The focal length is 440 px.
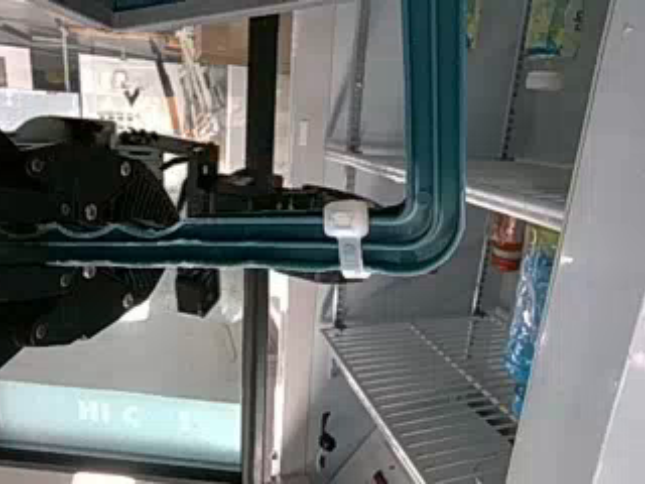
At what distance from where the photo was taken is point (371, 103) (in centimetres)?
62.8

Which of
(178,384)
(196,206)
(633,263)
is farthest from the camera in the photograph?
(178,384)

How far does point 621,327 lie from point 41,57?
2.556 ft

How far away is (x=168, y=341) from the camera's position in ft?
2.398

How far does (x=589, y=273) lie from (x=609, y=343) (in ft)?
0.093

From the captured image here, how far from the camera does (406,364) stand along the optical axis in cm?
64.0

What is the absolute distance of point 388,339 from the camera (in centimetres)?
70.7

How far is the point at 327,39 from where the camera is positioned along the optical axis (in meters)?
0.591

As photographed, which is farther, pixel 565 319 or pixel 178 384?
pixel 178 384

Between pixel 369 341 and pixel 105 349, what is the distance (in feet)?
1.465

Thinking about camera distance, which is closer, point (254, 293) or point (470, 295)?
point (254, 293)

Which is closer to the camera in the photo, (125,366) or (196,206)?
(196,206)

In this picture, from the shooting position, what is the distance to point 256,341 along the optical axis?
0.678 metres

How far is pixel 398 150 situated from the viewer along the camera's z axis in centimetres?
65.4

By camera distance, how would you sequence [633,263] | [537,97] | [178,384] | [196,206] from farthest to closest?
[178,384] → [537,97] → [196,206] → [633,263]

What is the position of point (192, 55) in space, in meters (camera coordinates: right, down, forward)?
(-0.193, -0.276, 0.637)

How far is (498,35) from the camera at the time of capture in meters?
0.626

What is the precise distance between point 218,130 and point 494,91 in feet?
1.365

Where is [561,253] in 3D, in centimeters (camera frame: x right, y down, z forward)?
(10.2, 0.5, 18.7)

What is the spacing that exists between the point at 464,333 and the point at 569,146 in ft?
1.106

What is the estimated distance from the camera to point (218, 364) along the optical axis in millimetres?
740

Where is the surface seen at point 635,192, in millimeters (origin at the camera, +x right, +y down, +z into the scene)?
(114, -18, 160)

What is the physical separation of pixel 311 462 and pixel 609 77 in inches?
29.57
